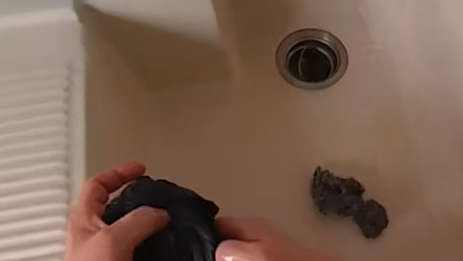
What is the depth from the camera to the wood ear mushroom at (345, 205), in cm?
66.6
